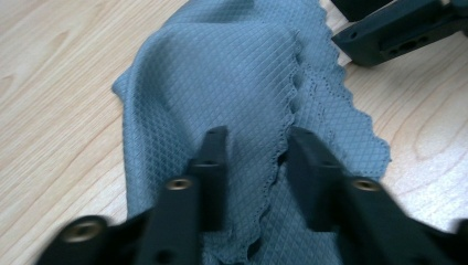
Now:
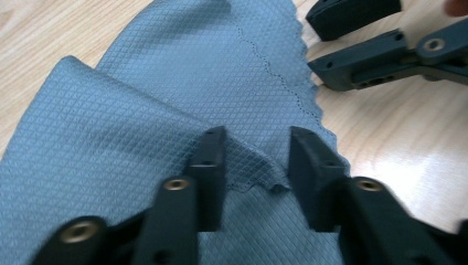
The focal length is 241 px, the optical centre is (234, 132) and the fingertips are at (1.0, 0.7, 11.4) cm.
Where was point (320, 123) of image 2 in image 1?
[352, 104]
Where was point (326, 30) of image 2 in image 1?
[352, 8]
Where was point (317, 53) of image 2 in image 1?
[341, 29]
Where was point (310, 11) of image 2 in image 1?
out of view
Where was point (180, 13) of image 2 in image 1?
[206, 13]
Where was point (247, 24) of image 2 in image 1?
[270, 18]
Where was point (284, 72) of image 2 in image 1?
[309, 59]
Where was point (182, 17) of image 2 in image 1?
[208, 16]
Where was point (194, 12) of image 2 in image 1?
[219, 11]
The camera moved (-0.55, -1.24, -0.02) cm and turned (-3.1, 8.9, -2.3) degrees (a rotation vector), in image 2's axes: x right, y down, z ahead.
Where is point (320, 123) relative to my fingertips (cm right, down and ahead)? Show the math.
In image 1: (352, 104)
Lens distortion: small
Without the rotation = (352, 104) rotated by (3.1, -8.9, 2.3) degrees = (310, 97)
Disparity in y = 97 - 123 = -26 px
Pixels from centre = 97 - 132 = -35 px
Depth = (focal length * move down - pixels from centre * move ahead) / disparity = (241 * (-1.24) - (-35) * (-0.02)) / (-26) = (-298.84 - 0.7) / (-26) = -299.54 / (-26) = 11.5 cm
Right of the camera = (x - centre x) * depth / focal length = (320 - 234) * 11.5 / 241 = 4.1 cm
Down from the camera = (y - centre y) * depth / focal length = (123 - 132) * 11.5 / 241 = -0.4 cm
From the fingertips = (right, down, depth) - fingertips = (4.1, -0.4, 11.5) - (1.0, 0.7, 11.4) = (3.1, -1.1, 0.1) cm
Between the fingers? maybe
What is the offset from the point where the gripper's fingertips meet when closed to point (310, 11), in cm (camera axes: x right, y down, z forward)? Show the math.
In image 1: out of view, so can't triangulate
Depth: about 12.3 cm
Right of the camera = (x - centre x) * depth / focal length = (310 - 234) * 12.3 / 241 = 3.9 cm
Down from the camera = (y - centre y) * depth / focal length = (11 - 132) * 12.3 / 241 = -6.2 cm
From the fingertips = (right, down, depth) - fingertips = (3.9, -6.2, 12.3) - (1.0, 0.7, 11.4) = (2.9, -6.9, 0.9) cm
Between the fingers? no
